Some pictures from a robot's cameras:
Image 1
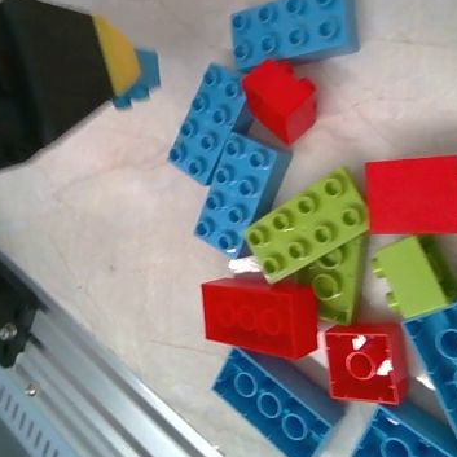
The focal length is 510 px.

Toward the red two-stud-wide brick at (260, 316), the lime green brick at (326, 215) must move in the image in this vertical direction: down.
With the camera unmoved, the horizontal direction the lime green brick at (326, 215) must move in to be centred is left.
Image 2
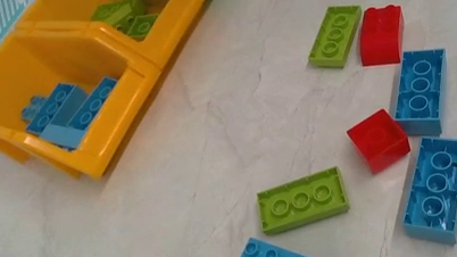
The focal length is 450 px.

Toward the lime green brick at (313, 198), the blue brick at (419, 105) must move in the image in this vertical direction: down.
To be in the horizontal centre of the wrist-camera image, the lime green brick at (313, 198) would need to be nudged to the left.
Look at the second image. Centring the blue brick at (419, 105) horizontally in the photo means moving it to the left.
